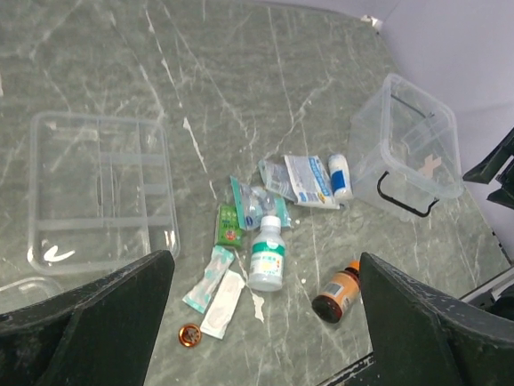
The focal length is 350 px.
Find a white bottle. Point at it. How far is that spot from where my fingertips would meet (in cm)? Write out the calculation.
Where the fingertips would meet: at (281, 259), depth: about 14.9 cm
White bottle: at (268, 246), depth: about 46.2 cm
Forward = object depth - fingertip depth = 46.2 - 14.9 = 31.3 cm
Right of the fingertips: about -1.5 cm
Down from the fingertips: about 2.2 cm
Distance = sqrt(forward^2 + right^2 + down^2) = sqrt(31.3^2 + (-1.5)^2 + 2.2^2) = 31.4 cm
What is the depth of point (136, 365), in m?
0.113
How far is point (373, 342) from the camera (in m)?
0.125
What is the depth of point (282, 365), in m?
0.451
